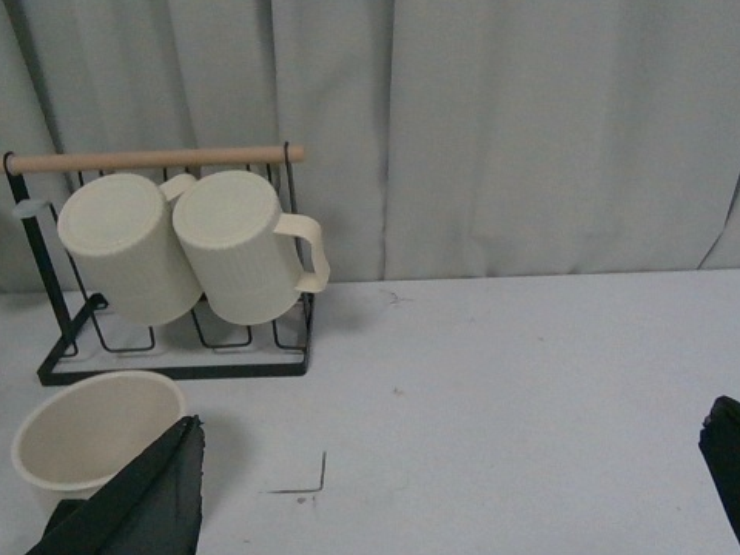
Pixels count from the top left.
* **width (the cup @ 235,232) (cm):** 9
